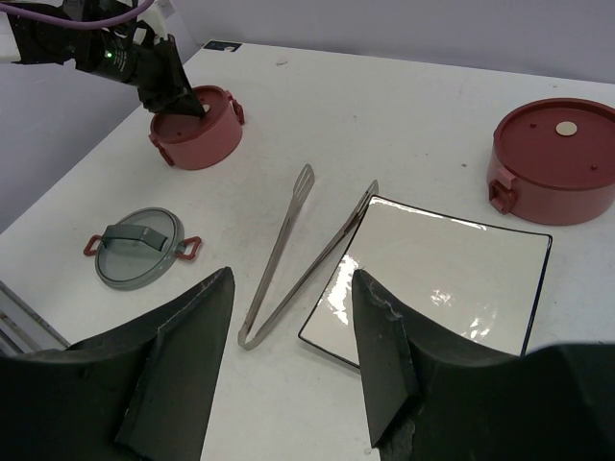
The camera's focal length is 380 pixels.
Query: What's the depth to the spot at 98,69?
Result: 47.0 centimeters
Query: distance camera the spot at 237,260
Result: 52.9 centimeters
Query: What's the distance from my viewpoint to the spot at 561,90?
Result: 55.6 centimeters
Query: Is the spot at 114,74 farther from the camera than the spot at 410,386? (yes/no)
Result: Yes
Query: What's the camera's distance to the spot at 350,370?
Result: 40.8 centimeters
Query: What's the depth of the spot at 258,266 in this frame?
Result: 51.5 centimeters
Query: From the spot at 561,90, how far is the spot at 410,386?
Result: 65.4 centimeters
